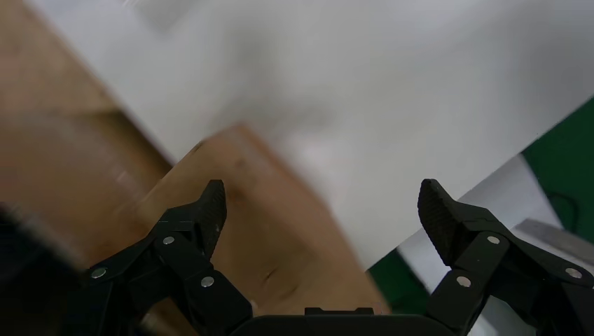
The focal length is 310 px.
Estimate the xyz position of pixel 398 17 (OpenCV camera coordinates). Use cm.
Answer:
(13.1, -20.1, 39.5)

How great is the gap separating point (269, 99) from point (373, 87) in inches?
5.55

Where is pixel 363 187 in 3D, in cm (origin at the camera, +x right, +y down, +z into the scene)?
(9.4, 2.4, 44.1)

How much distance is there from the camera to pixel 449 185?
461 mm

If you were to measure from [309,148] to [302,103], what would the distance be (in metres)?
0.061

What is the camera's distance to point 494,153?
0.461 metres

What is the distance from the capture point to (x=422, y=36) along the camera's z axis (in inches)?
15.94

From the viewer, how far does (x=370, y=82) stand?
40.7 cm

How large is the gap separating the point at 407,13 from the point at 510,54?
0.167 metres

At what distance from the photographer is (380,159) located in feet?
1.422

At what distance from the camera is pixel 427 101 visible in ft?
1.392

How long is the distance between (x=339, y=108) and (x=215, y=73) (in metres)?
0.165

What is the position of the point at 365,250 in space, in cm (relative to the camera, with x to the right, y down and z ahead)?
(10.4, 12.2, 46.9)

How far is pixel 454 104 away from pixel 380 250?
241 mm

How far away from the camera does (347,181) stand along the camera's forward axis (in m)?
0.435

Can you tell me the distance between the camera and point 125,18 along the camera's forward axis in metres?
0.347

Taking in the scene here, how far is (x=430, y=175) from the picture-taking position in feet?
1.479

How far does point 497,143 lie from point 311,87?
29.9cm
